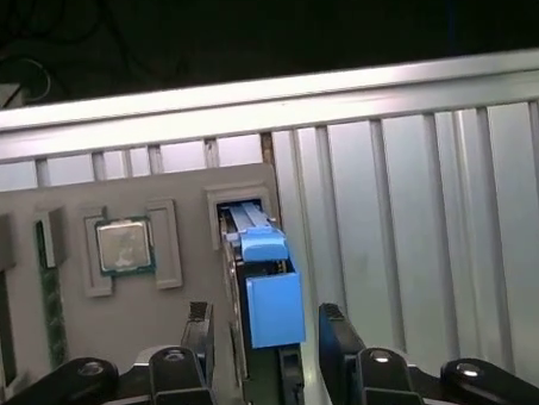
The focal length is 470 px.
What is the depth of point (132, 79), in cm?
114.0
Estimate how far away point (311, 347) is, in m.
0.337
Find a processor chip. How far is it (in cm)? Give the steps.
Position in the image: (123, 238)
Opposite edges: (121, 219), (127, 271)
Apparent size = √((127 - 121)² + (271 - 219)²) = 52 px
True size ≈ 3.5 cm
Depth = focal length × true size / apparent size = 470 × 3.5 / 52 = 31.6 cm
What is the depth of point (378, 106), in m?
0.337
